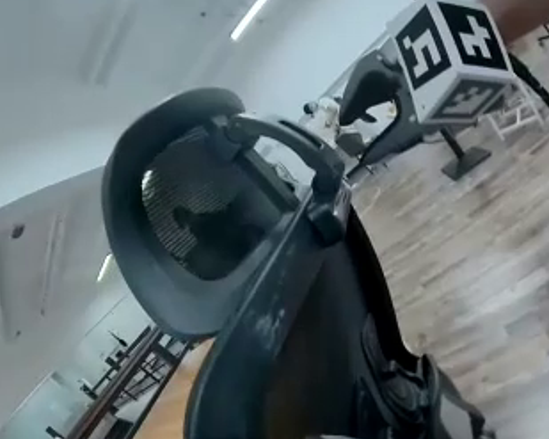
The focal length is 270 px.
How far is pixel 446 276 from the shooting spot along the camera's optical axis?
4.861ft

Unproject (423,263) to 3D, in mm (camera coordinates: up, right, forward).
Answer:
(-242, 989, 1740)

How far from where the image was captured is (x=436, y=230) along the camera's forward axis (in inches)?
76.18

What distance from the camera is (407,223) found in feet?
7.69

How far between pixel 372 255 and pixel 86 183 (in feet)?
6.65

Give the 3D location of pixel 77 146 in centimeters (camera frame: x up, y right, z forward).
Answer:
(68.7, -150.7, 184.2)

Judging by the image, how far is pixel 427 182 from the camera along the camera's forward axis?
263.1 cm

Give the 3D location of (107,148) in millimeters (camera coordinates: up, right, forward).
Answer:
(685, -1358, 2060)

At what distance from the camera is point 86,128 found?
209.8 cm

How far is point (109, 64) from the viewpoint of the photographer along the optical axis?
268.3cm

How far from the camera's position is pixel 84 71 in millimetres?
2537

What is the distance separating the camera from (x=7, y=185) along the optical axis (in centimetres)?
117.9

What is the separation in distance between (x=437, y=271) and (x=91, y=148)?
2.63 metres

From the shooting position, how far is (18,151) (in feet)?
4.68
